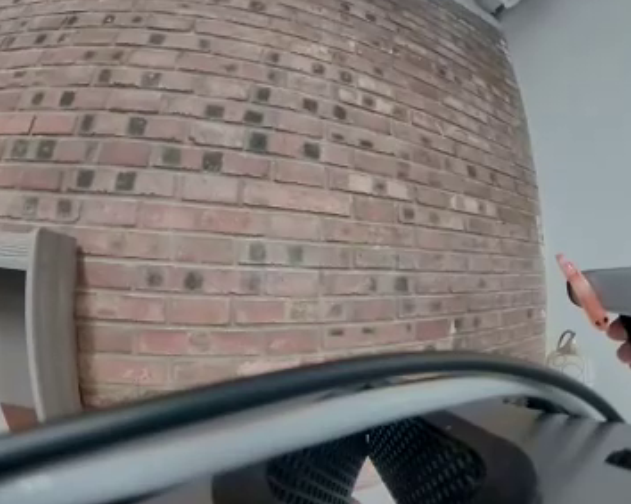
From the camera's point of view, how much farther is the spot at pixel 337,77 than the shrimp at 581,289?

~514 millimetres

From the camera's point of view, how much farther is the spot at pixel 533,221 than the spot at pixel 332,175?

~225 millimetres

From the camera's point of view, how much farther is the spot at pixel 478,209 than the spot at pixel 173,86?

~216 millimetres

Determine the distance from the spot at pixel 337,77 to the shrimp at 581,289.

~705 millimetres

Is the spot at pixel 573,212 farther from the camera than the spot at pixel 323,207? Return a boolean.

true

